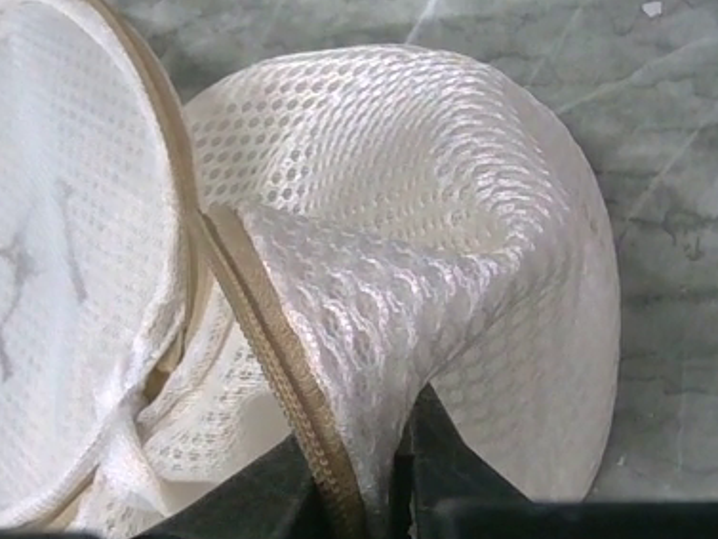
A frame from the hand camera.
1. What is the distance between pixel [699, 39] and pixel [644, 286], measured point to point (metres)? Reply in plain English.
Roughly 0.062 m.
2. What is the distance between pixel [132, 164] and pixel [395, 425], measured point to point (metres)? Reply in plain English.
Roughly 0.130 m.
3. What is the distance between pixel [370, 69] and pixel [282, 46], measured point to point (metres)? Reply in plain English.
Roughly 0.048 m.
4. Can you tell if pixel [282, 46] is more than 0.5 m away from the camera?
no
5. Compute the depth of pixel [644, 286] in camera coordinates. Use metres. Reply in plain English.
Close to 0.207 m.
6. what is distance of pixel [395, 425] to the camera
Use metres. Reply in plain English.
I'd estimate 0.110 m.
7. Pixel [326, 101] — depth (metres)? Reply in plain English.
Estimated at 0.202 m.
8. the depth at pixel [370, 69] (metres)? Reply in plain English.
It's 0.200 m away.
